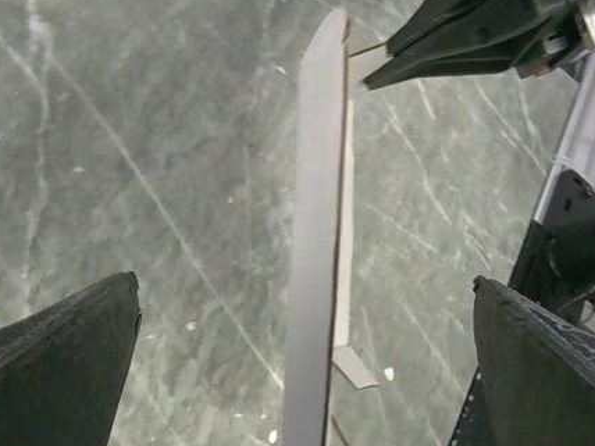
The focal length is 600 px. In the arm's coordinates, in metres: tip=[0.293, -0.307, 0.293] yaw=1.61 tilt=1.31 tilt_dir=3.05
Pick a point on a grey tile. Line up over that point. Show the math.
Grey tile: at (24, 40)
Going straight down, the gripper lands at: (125, 392)
Error right in the image ≈ -0.102 m
Error up in the image ≈ 0.230 m
Image right, in the arm's axes = (cos(yaw), sin(yaw)) = (cos(1.61), sin(1.61)) = (-0.039, 0.999)
Image up, in the arm's axes = (-sin(yaw), cos(yaw)) = (-0.999, -0.039)
Move = error right · image right + error up · image up = -0.102 · (-0.039, 0.999) + 0.230 · (-0.999, -0.039) = (-0.226, -0.111) m
New position = tip + move = (0.293, -0.307) + (-0.226, -0.111) = (0.067, -0.418) m
Length of the move = √((-0.226)² + (-0.111)²) = 0.252 m
Lined up to begin with (within 0.02 m)? 0.252 ≥ 0.02, so no
